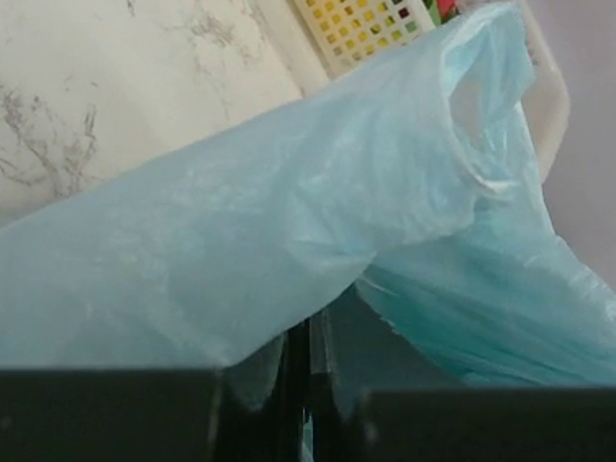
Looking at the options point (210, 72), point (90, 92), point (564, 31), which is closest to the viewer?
point (90, 92)

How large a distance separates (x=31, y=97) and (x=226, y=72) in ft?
0.456

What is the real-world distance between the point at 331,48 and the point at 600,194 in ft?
1.187

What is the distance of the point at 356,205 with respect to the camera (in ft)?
0.362

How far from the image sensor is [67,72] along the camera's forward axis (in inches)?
12.67

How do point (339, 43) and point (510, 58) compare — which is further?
point (339, 43)

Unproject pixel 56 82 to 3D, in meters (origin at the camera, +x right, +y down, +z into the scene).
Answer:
(-0.125, -0.074, 0.315)

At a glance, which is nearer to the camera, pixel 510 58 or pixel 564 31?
pixel 510 58

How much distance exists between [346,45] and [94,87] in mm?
204

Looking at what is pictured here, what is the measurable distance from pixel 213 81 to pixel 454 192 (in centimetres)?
31.3

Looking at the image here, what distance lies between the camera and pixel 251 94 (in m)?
0.423

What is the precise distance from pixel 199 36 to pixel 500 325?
1.094 feet

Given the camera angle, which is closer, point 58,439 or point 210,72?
point 58,439

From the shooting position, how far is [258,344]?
9.3 cm

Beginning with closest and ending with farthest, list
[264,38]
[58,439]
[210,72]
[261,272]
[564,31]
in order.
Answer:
[58,439], [261,272], [210,72], [264,38], [564,31]

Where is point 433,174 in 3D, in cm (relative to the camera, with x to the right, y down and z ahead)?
(2.2, -1.0, 11.2)

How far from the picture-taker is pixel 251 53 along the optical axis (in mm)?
435

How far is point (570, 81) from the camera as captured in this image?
24.84 inches

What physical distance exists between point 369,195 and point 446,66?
0.029 meters

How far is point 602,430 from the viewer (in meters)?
0.033

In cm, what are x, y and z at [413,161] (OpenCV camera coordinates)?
(1.9, -1.2, 11.2)

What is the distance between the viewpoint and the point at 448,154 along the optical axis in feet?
0.368

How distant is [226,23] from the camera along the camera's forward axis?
1.391 ft
